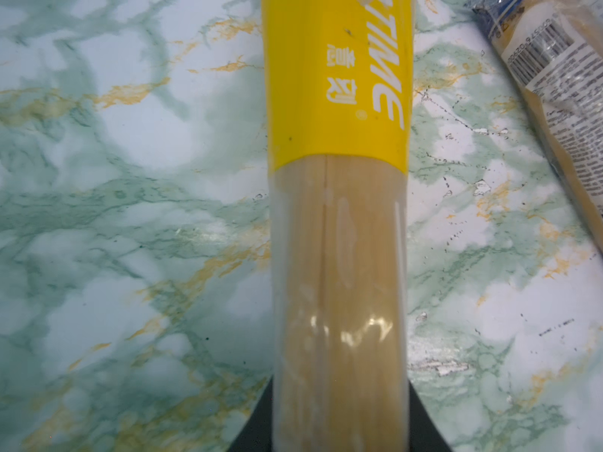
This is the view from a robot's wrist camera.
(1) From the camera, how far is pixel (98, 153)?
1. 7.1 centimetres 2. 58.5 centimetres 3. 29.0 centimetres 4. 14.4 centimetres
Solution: 4
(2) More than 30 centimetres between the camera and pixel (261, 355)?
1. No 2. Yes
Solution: 1
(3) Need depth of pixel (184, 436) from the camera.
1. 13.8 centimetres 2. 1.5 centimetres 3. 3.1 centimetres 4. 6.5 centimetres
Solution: 1
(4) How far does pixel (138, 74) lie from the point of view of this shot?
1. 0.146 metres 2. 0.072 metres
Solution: 1
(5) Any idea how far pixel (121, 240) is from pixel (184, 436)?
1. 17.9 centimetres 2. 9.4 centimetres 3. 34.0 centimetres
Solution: 2
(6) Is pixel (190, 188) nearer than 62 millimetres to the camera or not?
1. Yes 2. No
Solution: 2
